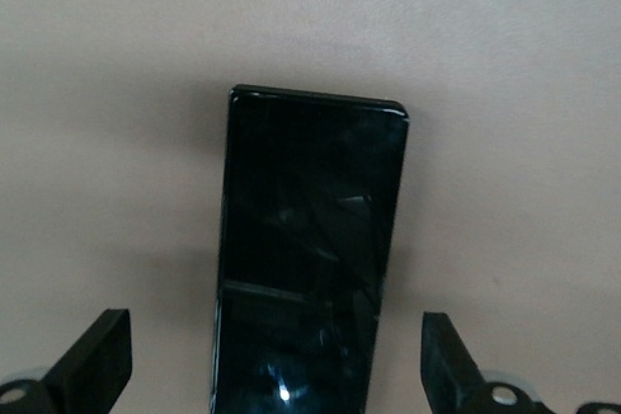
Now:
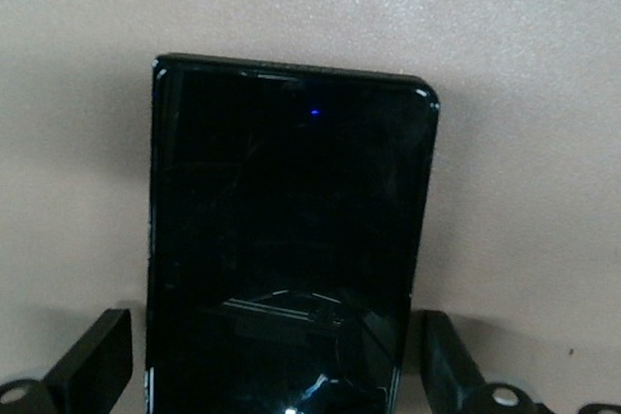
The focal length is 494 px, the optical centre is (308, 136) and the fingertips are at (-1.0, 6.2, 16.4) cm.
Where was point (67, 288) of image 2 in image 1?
[122, 237]
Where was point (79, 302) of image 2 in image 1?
[131, 248]
